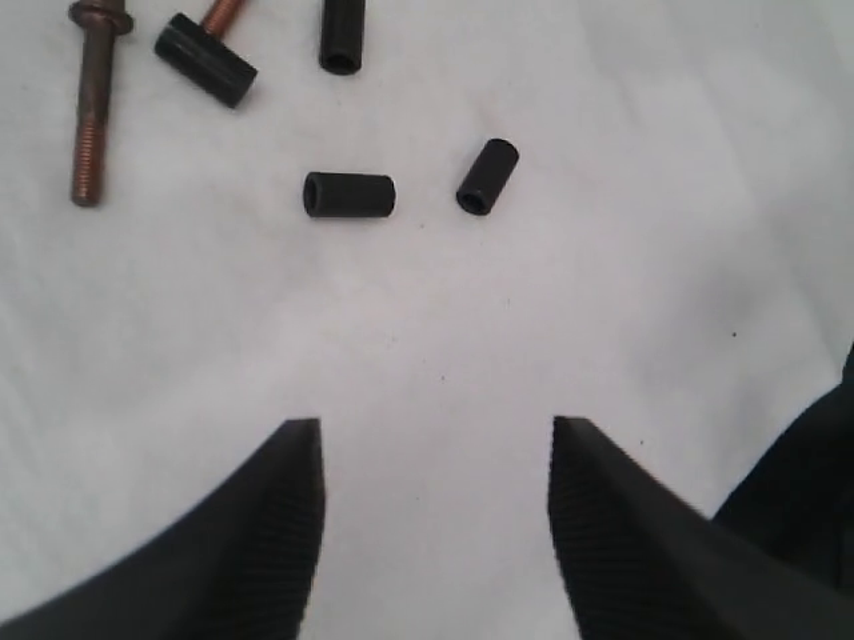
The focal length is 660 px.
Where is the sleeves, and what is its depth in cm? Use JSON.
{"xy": [348, 196], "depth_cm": 26.0}
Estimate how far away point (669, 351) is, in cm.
35.6
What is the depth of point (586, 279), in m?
0.335
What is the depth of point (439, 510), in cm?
27.2
